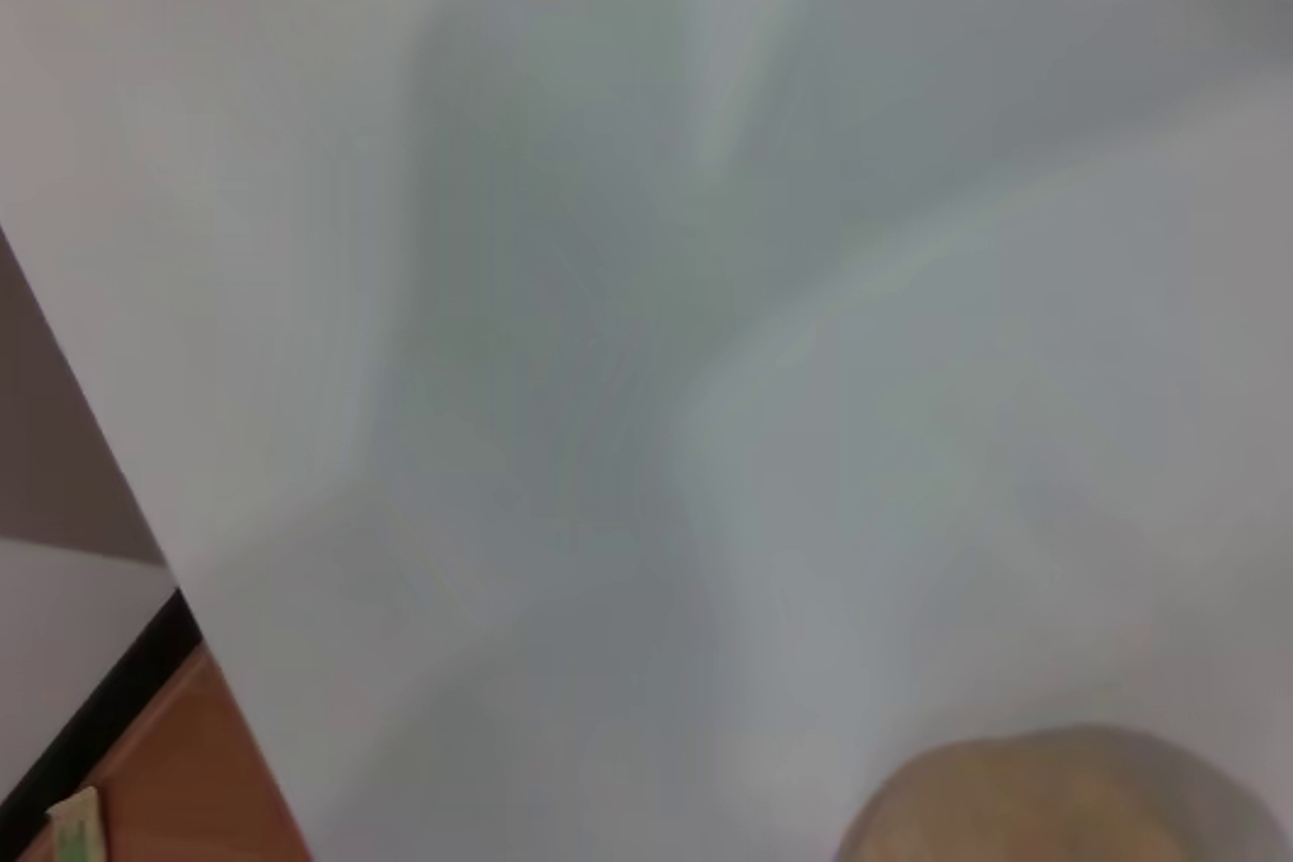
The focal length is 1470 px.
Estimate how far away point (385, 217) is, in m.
0.353
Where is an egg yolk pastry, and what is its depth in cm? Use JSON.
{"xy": [1062, 802], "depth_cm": 22.5}
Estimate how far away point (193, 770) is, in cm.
142.8
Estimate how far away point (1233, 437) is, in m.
0.239
